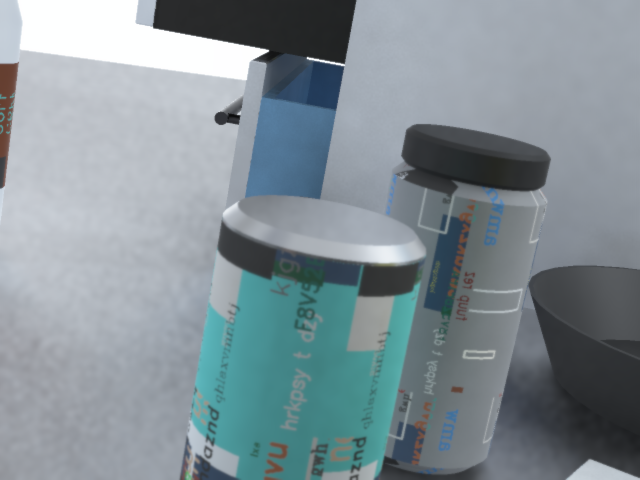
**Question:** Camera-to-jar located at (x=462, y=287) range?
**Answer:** about 0.444 m

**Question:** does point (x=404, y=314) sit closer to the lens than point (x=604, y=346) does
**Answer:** yes

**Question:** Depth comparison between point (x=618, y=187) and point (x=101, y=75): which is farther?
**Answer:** point (x=101, y=75)

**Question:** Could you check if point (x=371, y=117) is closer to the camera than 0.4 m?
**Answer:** no

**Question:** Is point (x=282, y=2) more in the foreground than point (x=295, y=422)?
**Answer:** no

